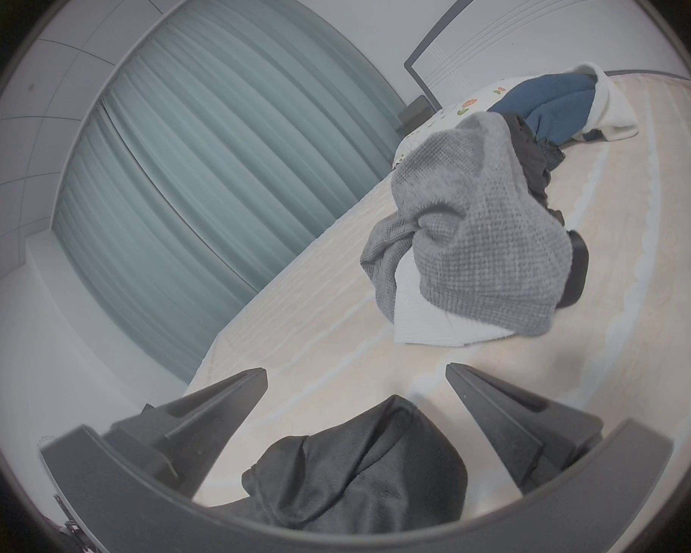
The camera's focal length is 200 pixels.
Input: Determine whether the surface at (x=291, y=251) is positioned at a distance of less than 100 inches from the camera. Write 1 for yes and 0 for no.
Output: 1
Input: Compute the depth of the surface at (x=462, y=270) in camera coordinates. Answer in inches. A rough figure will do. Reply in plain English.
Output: I'd estimate 4 inches.
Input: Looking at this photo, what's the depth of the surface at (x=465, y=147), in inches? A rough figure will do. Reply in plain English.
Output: The depth is 5 inches.
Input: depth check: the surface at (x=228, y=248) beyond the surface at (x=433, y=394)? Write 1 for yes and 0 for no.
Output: 1
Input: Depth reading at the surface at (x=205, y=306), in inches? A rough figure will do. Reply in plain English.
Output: Maybe 55 inches.
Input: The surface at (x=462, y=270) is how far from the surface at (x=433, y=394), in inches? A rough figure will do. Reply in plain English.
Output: It's about 3 inches.
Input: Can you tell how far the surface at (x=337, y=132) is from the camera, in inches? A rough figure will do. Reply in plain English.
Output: The surface at (x=337, y=132) sits about 43 inches away.
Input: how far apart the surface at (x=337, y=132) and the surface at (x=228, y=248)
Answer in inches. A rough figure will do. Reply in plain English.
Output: 43 inches
